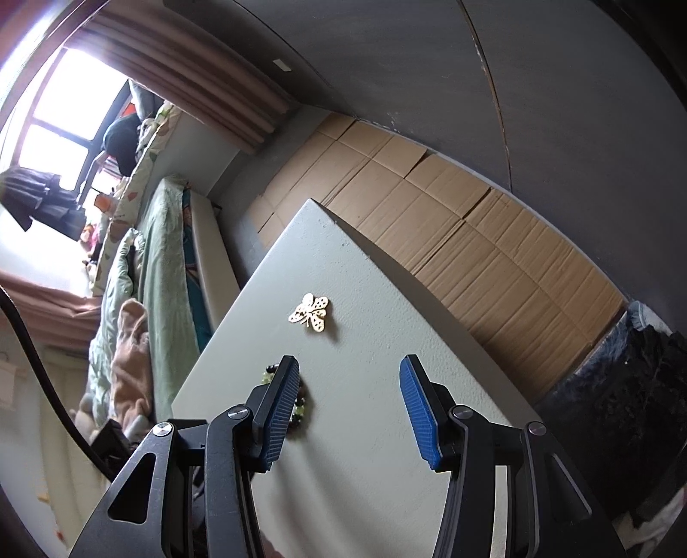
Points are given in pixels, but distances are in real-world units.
How far is point x=410, y=226 from point x=148, y=188? A rough figure will do.
=> 1542 millimeters
From where this photo was taken, how far away is point x=274, y=397? A rough figure will do.
=> 89 millimeters
What's the distance to point x=410, y=226 from the camera position? A rough figure will do.
=> 699 millimeters
Hey, which is nearer the camera, point x=479, y=290 or point x=177, y=139?
=> Point x=479, y=290
What's nearer the camera in this picture, point x=557, y=238 or point x=142, y=190?
=> Point x=557, y=238
What's the as-the-crow-flies distance from point x=142, y=190 to point x=274, y=397? A rough figure will do.
=> 1768 millimeters
How far from the camera would you say point x=148, y=188 is? A rough figure will do.
=> 1177 millimeters
